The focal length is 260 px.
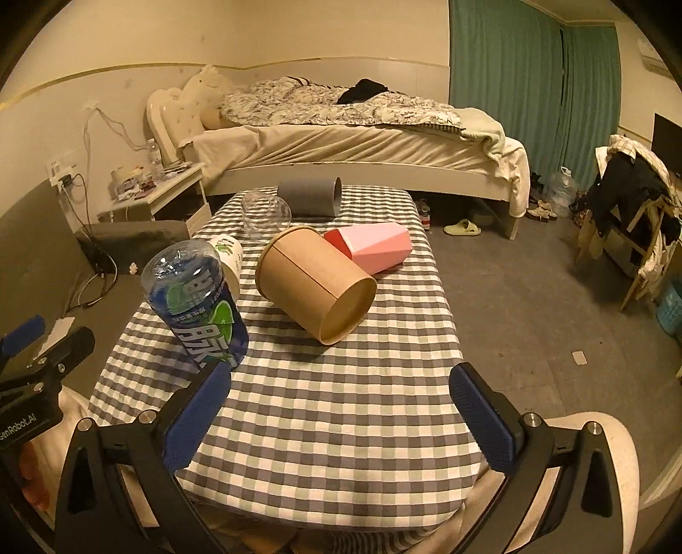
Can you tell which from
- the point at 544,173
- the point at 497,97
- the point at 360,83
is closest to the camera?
the point at 360,83

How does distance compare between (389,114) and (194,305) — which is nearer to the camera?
(194,305)

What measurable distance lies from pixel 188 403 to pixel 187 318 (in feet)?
0.386

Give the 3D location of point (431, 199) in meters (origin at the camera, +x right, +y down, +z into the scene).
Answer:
(0.582, -0.555, 1.559)

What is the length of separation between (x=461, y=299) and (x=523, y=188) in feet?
2.593

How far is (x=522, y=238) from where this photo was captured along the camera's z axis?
4.634 feet

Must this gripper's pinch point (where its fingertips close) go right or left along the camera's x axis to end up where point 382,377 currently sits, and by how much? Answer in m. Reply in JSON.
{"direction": "right", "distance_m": 0.035}

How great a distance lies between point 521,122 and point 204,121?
3128 millimetres

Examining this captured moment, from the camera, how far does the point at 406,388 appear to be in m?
0.208

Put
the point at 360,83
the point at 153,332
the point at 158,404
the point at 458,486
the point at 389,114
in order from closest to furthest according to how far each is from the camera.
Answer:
the point at 458,486 → the point at 158,404 → the point at 153,332 → the point at 389,114 → the point at 360,83

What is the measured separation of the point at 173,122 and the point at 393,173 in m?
1.277

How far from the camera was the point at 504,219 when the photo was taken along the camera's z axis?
1400 mm

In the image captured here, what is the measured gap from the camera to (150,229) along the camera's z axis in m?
0.617

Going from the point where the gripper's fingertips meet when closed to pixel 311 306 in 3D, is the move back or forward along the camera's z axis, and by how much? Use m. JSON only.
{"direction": "forward", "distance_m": 0.079}

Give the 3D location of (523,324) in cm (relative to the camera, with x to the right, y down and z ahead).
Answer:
(75.0, 15.8, 88.3)

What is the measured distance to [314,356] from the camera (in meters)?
0.236

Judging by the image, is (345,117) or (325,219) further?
(345,117)

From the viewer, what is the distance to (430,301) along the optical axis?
0.285m

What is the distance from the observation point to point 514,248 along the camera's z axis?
1.315m

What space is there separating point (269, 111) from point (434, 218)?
3.910ft

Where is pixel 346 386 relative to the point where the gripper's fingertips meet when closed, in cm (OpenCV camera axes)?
(0.4, 4.9, 8.2)

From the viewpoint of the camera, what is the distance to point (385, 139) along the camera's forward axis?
1.112m

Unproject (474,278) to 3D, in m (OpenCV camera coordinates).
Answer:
(0.619, -0.033, 1.105)

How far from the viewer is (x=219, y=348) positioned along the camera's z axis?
0.200 meters

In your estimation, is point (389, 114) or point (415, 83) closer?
point (389, 114)

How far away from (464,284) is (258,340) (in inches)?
41.24

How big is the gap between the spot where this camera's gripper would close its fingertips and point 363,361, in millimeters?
108
